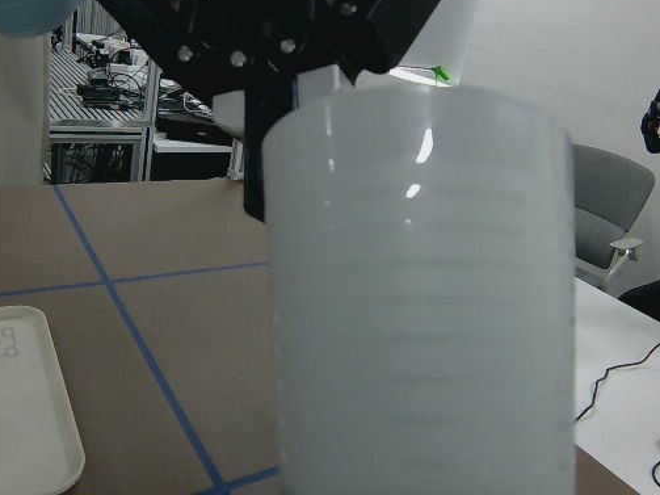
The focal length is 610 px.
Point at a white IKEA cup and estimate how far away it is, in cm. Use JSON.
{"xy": [419, 200], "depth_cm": 11.0}
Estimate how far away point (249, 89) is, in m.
0.183
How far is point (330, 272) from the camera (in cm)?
11.5
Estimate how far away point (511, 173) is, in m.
0.115
